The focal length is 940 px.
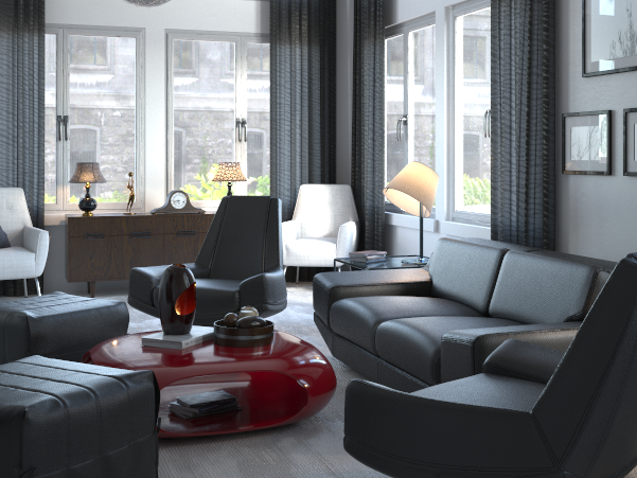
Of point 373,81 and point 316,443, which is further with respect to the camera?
point 373,81

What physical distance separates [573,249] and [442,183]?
165 cm

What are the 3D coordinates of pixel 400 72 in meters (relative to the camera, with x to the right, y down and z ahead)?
(0.64, -1.30, 7.28)

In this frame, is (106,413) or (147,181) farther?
(147,181)

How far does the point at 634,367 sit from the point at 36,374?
180 centimetres

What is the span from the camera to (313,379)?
11.8 ft

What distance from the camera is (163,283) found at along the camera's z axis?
382cm

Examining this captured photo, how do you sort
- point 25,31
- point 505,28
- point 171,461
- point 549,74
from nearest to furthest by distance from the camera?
point 171,461 → point 549,74 → point 505,28 → point 25,31

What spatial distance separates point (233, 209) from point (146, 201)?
2173 millimetres

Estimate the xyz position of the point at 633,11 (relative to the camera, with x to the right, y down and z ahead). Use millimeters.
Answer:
(1503, -1085, 4356)

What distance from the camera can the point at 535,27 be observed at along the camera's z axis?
5059 mm

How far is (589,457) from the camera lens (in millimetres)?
2321

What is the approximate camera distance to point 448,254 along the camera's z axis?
15.8ft

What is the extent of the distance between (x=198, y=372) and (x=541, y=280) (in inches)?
58.6

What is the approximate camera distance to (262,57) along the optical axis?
7.83 meters

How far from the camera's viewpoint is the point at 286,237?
7.34 m

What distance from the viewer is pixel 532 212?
5145 mm

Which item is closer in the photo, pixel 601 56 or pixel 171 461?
pixel 171 461

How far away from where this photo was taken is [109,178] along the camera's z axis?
7.54 metres

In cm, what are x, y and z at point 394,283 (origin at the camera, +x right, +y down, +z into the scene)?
(40, 23, 488)

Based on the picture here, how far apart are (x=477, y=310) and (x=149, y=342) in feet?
5.07

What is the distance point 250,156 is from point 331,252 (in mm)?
1225

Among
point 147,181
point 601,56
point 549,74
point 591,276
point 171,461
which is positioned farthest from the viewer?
point 147,181
